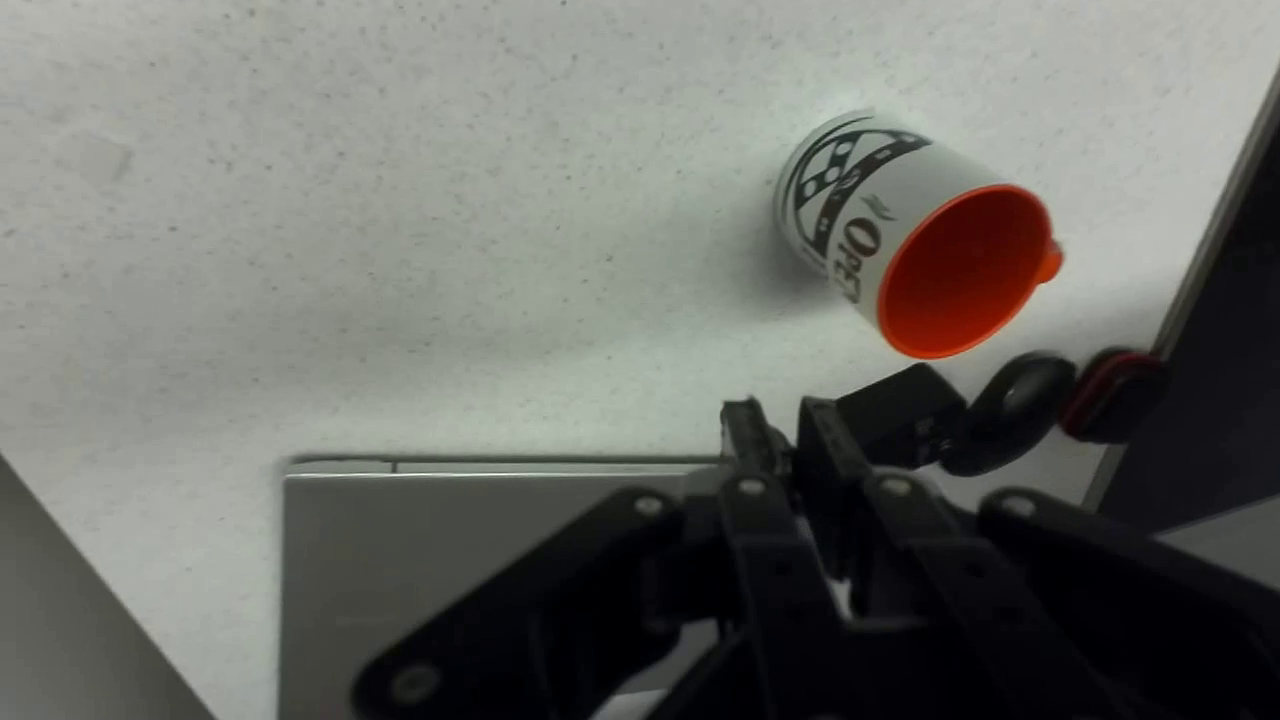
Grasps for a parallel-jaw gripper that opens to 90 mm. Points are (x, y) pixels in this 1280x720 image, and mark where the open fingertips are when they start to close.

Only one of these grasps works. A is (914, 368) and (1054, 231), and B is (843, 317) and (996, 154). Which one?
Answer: B

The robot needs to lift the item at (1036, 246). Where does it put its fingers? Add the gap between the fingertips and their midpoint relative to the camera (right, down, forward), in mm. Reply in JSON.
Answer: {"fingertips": [[866, 333], [1013, 171]], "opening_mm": 90, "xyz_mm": [129, -47, 323]}

